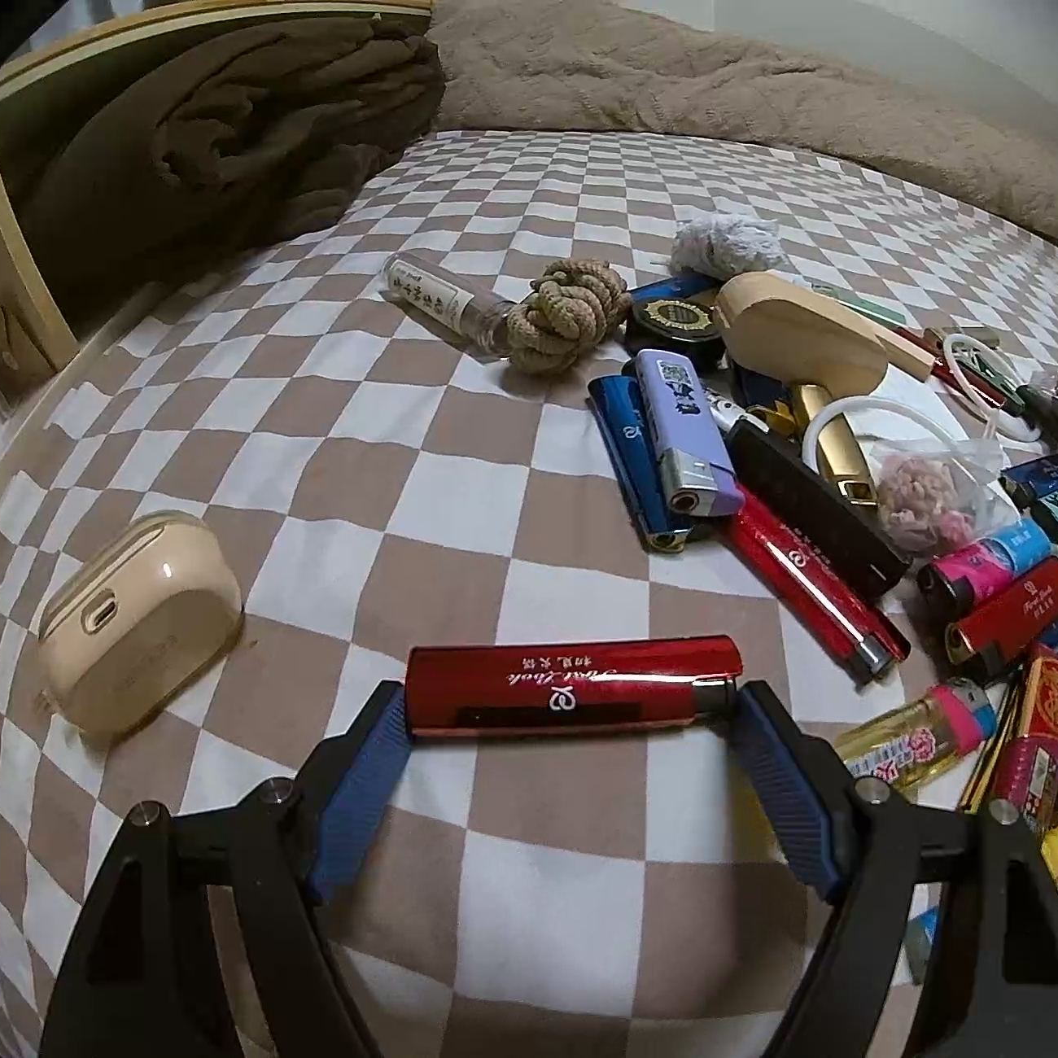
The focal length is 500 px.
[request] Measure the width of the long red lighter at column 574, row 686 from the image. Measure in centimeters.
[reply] 2.0 centimeters
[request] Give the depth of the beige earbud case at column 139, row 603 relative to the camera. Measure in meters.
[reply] 0.089 meters
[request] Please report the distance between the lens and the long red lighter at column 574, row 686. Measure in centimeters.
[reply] 10.6 centimeters
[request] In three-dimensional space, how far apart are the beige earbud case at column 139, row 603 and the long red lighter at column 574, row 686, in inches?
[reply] 4.3 inches
